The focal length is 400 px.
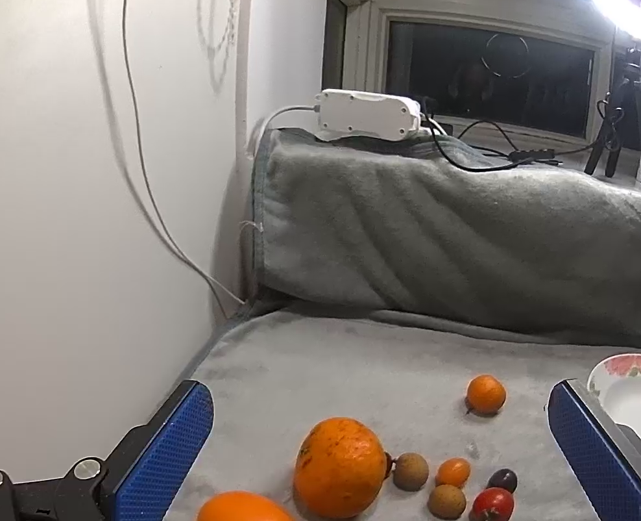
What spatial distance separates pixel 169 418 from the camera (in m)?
0.090

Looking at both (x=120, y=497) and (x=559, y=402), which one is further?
(x=559, y=402)

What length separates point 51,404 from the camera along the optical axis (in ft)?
0.730

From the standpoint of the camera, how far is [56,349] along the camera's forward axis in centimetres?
23.2

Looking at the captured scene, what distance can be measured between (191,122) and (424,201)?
25.6 centimetres

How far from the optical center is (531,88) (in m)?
0.991

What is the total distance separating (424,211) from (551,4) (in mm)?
948

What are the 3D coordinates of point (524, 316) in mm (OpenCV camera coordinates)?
(239, 66, 423)

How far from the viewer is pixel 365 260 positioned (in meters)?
0.465

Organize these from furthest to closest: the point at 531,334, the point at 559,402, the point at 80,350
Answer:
the point at 531,334 → the point at 80,350 → the point at 559,402

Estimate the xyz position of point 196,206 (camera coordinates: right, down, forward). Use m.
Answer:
(-0.131, -0.056, 0.403)

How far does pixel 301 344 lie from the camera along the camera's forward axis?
0.437 m

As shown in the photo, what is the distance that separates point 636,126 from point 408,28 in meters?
0.829

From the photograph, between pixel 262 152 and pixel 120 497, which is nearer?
pixel 120 497

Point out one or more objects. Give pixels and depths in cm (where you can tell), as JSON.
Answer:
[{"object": "tripod", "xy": [632, 73], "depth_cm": 37.5}, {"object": "white wall", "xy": [33, 225]}, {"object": "red tomato", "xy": [494, 508], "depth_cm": 21.2}, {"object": "kumquat", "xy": [453, 471], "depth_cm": 25.8}, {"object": "white power strip", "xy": [367, 114], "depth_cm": 44.3}, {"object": "small mandarin", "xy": [485, 393], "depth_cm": 32.3}]

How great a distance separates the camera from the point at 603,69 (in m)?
0.857

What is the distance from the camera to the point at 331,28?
3.146 feet

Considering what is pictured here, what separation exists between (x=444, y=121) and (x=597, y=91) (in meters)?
0.501
